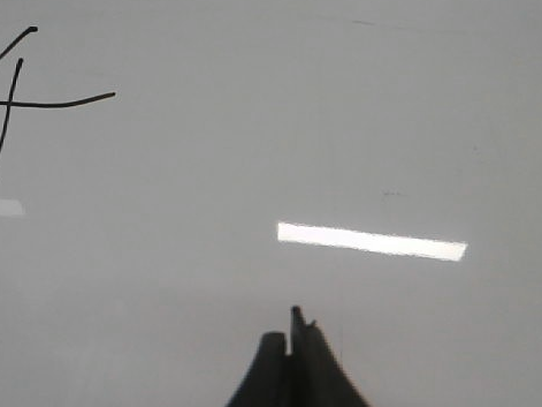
Measured from the camera, point [239, 379] is 11.7 inches away.
From the viewpoint of this photo, point [260, 8] is 14.1 inches away.
From the lens, point [204, 405] is about 11.6 inches away.
Point [137, 37] lies at roughly 14.2 inches from the camera.
Point [96, 384] lies at roughly 12.0 inches from the camera.
